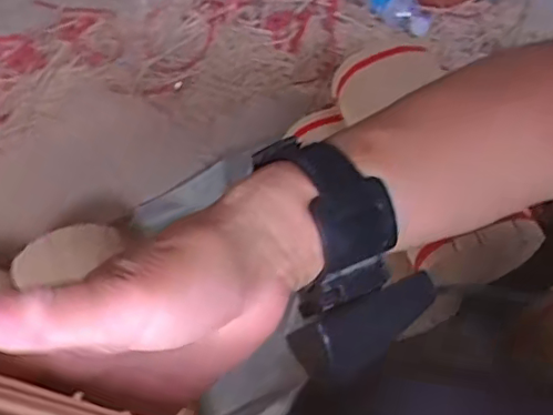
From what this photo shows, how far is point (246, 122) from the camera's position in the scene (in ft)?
3.631

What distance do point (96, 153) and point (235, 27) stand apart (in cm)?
33.2

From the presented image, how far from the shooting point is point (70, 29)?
3.881ft

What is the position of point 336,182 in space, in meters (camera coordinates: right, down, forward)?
(0.025, -0.010, 0.265)

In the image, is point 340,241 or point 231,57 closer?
point 340,241

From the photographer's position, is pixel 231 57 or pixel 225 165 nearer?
pixel 225 165

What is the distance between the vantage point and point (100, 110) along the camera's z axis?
3.509 feet

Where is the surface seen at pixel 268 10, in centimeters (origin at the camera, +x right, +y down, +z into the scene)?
(-1.4, -36.3, 117.9)

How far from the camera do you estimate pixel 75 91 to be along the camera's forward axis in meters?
1.063

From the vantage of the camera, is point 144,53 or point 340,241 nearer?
point 340,241

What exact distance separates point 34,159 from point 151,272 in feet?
3.042

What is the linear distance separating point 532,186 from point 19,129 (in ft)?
3.088

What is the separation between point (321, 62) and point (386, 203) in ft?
2.948

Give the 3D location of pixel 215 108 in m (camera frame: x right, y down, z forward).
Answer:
(-0.105, -0.171, 1.103)

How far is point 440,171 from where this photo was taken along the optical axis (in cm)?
28.5

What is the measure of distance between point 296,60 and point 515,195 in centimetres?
86.3

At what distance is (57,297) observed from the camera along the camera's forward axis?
0.199 metres

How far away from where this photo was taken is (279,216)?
254 mm

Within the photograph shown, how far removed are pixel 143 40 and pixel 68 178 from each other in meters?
0.299

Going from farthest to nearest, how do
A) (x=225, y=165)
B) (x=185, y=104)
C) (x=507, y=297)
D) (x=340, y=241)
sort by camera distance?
(x=185, y=104) → (x=225, y=165) → (x=507, y=297) → (x=340, y=241)

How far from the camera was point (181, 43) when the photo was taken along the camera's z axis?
3.757 ft

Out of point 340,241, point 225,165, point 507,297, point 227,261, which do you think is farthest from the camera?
point 225,165

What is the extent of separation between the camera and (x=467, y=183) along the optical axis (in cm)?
29.6
